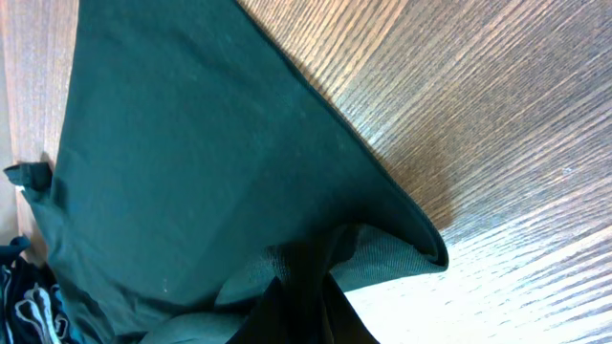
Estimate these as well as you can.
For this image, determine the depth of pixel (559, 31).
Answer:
Pixel (559, 31) sits about 11.1 centimetres away.
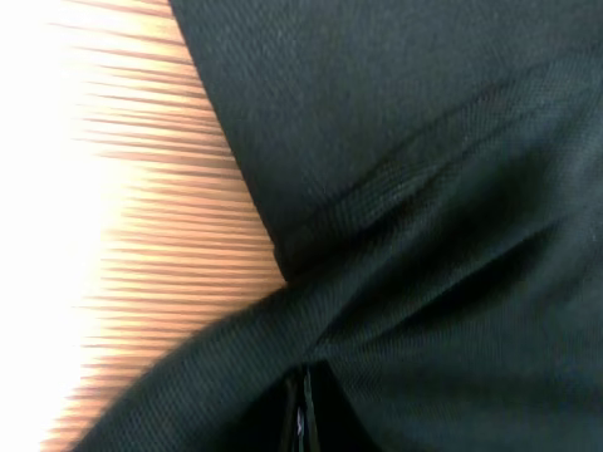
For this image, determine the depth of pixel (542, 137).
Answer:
Pixel (542, 137) sits about 10.6 centimetres away.
